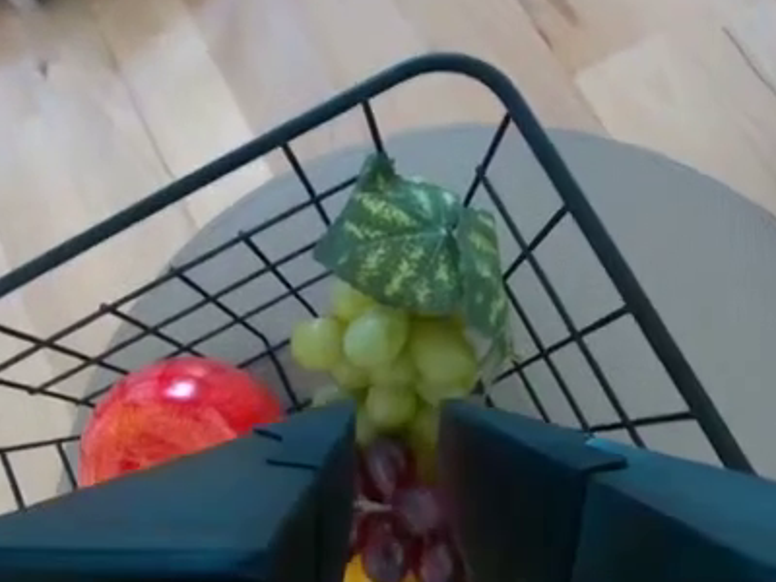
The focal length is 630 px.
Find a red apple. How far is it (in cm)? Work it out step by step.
Position in the image: (177, 414)
Endpoints: (82, 438), (257, 380)
Size in pixels = √((257 - 82)² + (438 - 380)²) = 184 px
True size ≈ 6.8 cm
Depth = focal length · true size / size in pixels = 630 · 6.8 / 184 = 23.3 cm
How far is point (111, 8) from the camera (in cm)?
33.8
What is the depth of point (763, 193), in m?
0.263
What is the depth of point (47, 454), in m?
0.304
